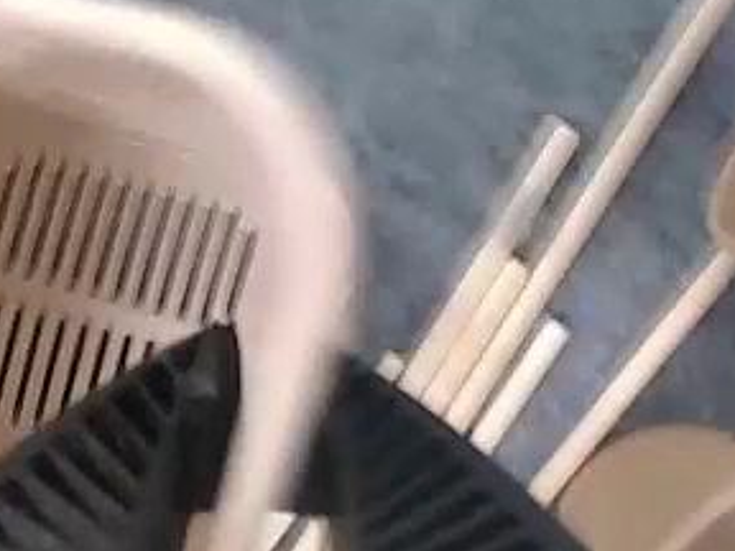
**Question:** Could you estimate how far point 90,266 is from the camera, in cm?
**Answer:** Looks like 23.7 cm.

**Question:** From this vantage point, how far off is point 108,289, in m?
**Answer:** I'd say 0.238 m.

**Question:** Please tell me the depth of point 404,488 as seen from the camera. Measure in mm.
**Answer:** The depth is 108 mm.

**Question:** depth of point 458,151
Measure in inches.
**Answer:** Estimated at 9.3 in.

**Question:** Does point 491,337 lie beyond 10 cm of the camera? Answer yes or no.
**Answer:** Yes.

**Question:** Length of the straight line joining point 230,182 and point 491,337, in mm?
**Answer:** 63 mm or so.

